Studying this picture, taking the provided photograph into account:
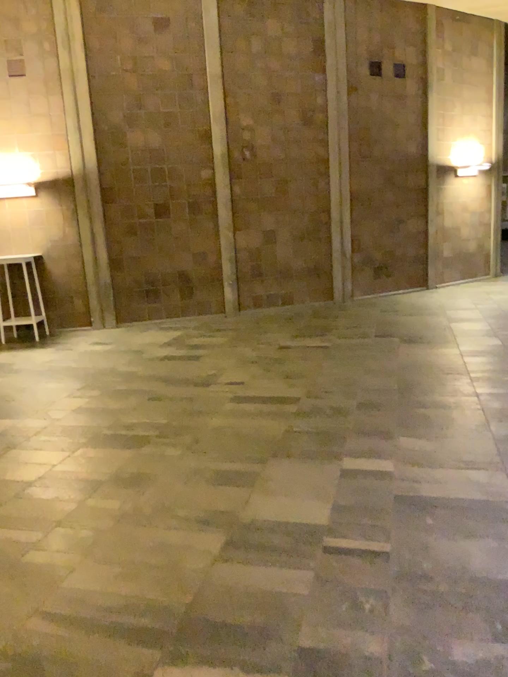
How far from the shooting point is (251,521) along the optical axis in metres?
2.80

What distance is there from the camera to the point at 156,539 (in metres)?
2.68

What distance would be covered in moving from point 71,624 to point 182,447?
68.2 inches

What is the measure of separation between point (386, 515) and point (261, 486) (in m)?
0.72

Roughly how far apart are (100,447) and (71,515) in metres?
0.96

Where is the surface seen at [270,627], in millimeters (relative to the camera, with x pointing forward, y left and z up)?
(2076, -63, -1090)

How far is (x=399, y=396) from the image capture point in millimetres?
4531

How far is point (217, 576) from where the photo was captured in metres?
2.38

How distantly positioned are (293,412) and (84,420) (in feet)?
5.44

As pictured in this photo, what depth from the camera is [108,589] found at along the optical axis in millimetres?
2328

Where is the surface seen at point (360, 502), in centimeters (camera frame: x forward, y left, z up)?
(292, -55, -89)

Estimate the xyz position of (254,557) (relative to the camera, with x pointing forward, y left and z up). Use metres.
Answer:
(2.49, 0.00, -1.01)

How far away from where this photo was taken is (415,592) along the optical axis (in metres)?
2.20

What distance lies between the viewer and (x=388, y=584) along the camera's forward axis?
7.42 ft

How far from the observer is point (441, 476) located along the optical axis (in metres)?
3.15

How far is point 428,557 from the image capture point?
7.93ft

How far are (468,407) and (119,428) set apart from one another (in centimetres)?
262
